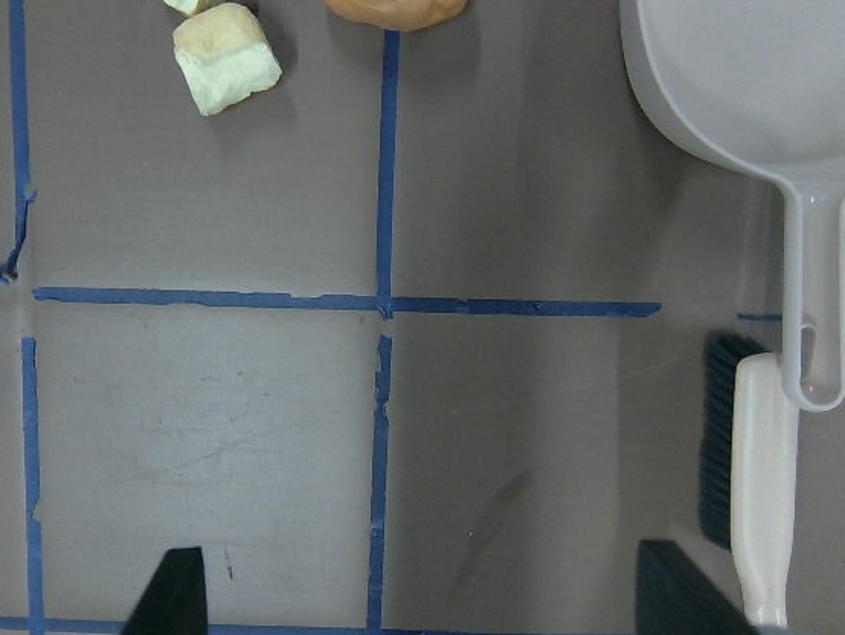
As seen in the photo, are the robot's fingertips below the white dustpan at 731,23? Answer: Yes.
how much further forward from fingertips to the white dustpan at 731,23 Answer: About 31.7cm.
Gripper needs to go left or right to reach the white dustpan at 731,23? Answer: I'd say right.
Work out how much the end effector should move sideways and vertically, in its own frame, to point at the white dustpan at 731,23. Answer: Go 22.1cm to the right and 20.6cm up.
